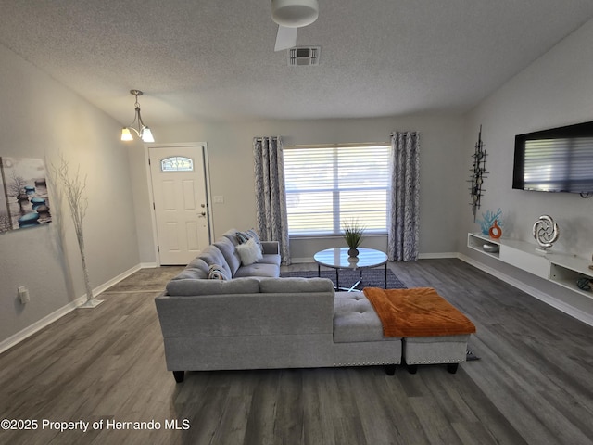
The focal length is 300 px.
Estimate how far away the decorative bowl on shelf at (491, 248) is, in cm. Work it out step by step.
Endpoints: (482, 247), (499, 249)
Physical size ≈ 23.0 cm
Apparent size = √((499 - 482)² + (249 - 247)²) = 17 px
Depth = focal length · physical size / apparent size = 300 · 23.0 / 17 = 405.9 cm
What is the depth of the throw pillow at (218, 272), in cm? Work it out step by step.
Endpoints: (207, 277), (228, 277)
Physical size ≈ 17.2 cm
Apparent size = 228 - 207 = 21 px
Depth = focal length · physical size / apparent size = 300 · 17.2 / 21 = 245.7 cm
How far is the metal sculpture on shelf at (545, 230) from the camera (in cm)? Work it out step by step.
Endpoints: (545, 214), (545, 250)
Physical size ≈ 38.2 cm
Apparent size = 250 - 214 = 36 px
Depth = focal length · physical size / apparent size = 300 · 38.2 / 36 = 318.3 cm
